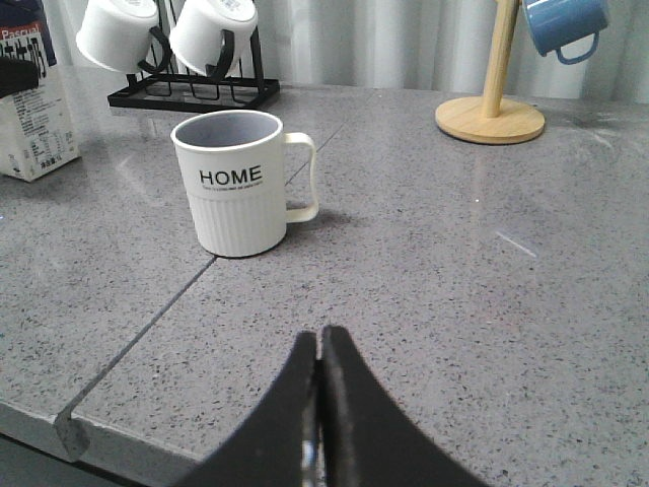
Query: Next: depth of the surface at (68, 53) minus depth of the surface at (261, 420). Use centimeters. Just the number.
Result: 88.1
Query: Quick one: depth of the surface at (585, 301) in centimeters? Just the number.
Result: 34.0
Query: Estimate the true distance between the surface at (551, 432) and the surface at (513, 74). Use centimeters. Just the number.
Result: 58.5
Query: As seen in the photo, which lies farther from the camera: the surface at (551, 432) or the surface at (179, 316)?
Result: surface at (179, 316)
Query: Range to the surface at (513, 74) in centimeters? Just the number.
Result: 71.7
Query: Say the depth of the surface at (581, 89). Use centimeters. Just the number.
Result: 69.4
